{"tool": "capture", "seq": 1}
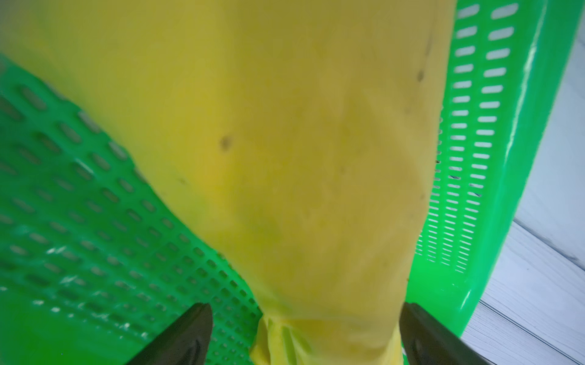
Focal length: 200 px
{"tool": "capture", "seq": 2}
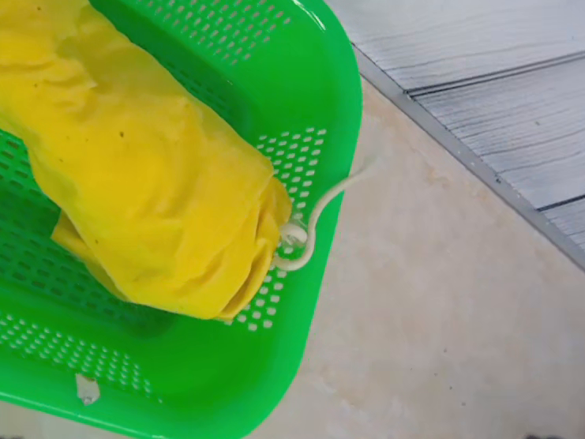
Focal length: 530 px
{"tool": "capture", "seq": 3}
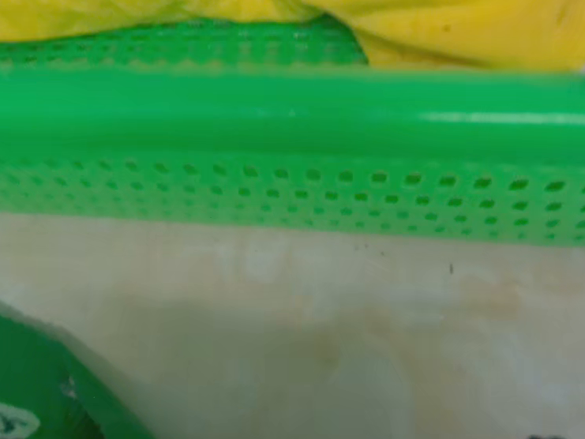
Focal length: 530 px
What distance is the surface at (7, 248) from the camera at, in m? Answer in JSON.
{"value_m": 0.172}
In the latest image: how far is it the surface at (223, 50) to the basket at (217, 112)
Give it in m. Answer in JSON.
{"value_m": 0.119}
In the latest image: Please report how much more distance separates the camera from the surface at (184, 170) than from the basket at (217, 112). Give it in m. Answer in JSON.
{"value_m": 0.043}
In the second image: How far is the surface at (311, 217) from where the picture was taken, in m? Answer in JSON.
{"value_m": 0.333}
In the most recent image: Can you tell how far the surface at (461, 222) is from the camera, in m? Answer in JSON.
{"value_m": 0.151}
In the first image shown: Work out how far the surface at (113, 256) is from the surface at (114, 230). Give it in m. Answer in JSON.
{"value_m": 0.013}
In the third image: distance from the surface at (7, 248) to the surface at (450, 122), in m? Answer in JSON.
{"value_m": 0.150}
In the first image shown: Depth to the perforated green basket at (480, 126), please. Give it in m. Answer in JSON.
{"value_m": 0.110}
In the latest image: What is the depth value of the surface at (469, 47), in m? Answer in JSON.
{"value_m": 0.157}
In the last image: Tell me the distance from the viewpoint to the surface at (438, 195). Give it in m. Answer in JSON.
{"value_m": 0.134}
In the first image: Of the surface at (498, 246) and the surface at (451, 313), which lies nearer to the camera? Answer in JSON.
{"value": "surface at (498, 246)"}
